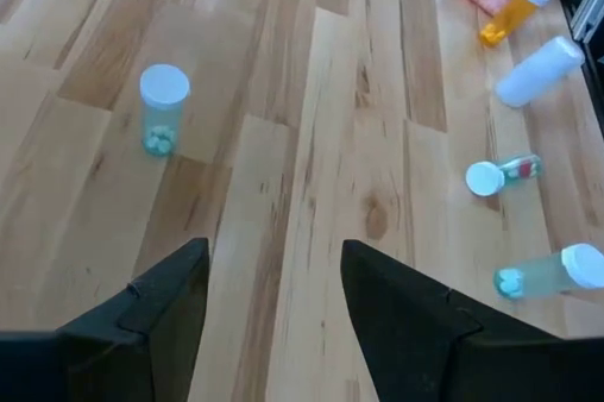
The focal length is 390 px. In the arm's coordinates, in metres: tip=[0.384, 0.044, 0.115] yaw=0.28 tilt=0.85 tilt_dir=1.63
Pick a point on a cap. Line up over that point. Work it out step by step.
Cap: at (584, 261)
Going straight down, the gripper lands at: (212, 324)
Gap right in the picture ~ 0.219 m
Gap up in the picture ~ 0.034 m
Picture right, in the arm's axes = (cos(yaw), sin(yaw)) = (cos(0.28), sin(0.28)) = (0.961, 0.276)
Picture up, in the arm's axes = (-sin(yaw), cos(yaw)) = (-0.276, 0.961)
Move = gap right * picture right + gap up * picture up = 0.219 * (0.961, 0.276) + 0.034 * (-0.276, 0.961) = (0.201, 0.093) m
Goal = tip + move = (0.384, 0.044) + (0.201, 0.093) = (0.585, 0.137) m
Distance to move = sqrt(0.201**2 + 0.093**2) = 0.221 m
Lined up before moving (within 0.02 m)? 0.221 >= 0.02, so no
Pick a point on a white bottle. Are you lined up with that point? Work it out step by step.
White bottle: at (558, 57)
Going straight down, the gripper lands at: (212, 324)
Gap right in the picture ~ 0.282 m
Gap up in the picture ~ 0.217 m
Picture right, in the arm's axes = (cos(yaw), sin(yaw)) = (cos(0.28), sin(0.28)) = (0.961, 0.276)
Picture up, in the arm's axes = (-sin(yaw), cos(yaw)) = (-0.276, 0.961)
Move = gap right * picture right + gap up * picture up = 0.282 * (0.961, 0.276) + 0.217 * (-0.276, 0.961) = (0.211, 0.286) m
Goal = tip + move = (0.384, 0.044) + (0.211, 0.286) = (0.595, 0.330) m
Distance to move = sqrt(0.211**2 + 0.286**2) = 0.355 m
Lined up (within 0.02 m)? 0.355 >= 0.02, so no
